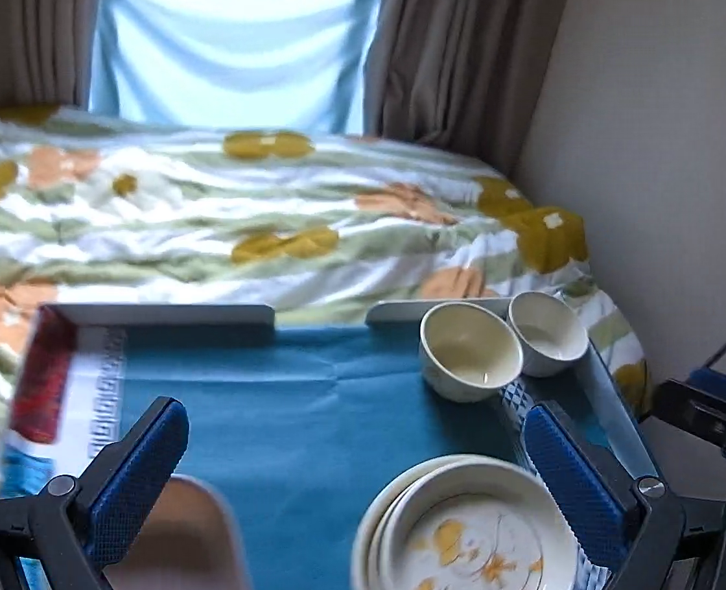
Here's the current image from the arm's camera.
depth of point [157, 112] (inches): 49.7
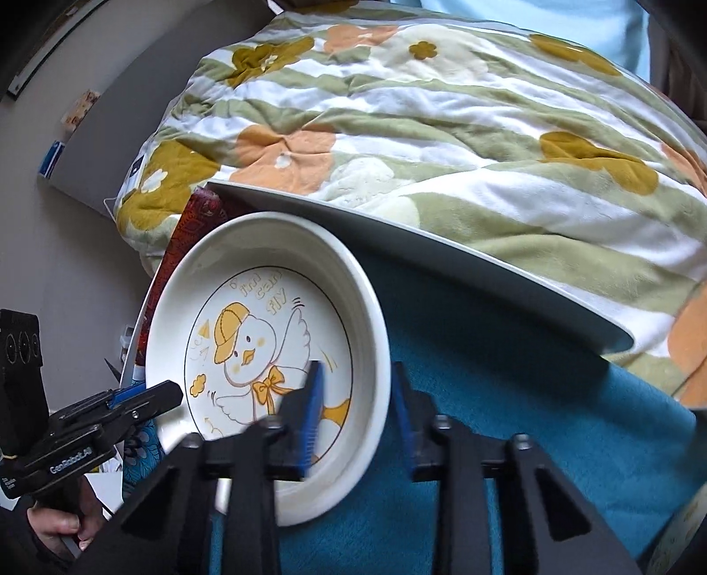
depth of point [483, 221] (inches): 11.9
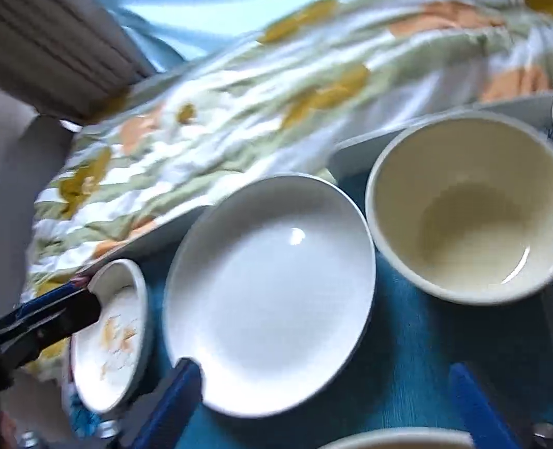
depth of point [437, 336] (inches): 6.6
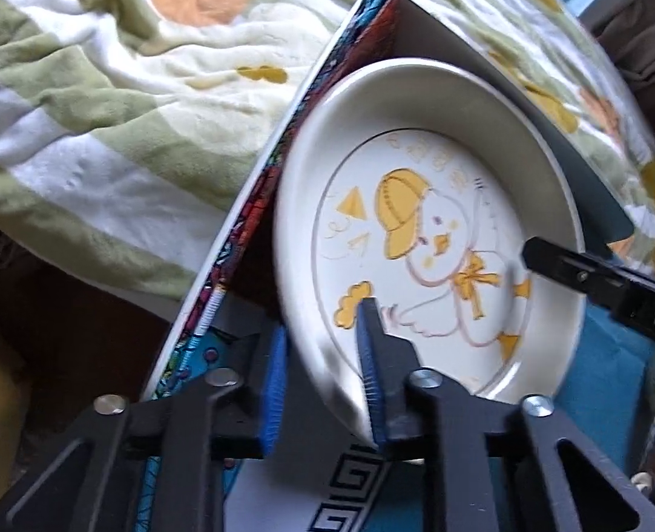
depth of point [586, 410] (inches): 8.6
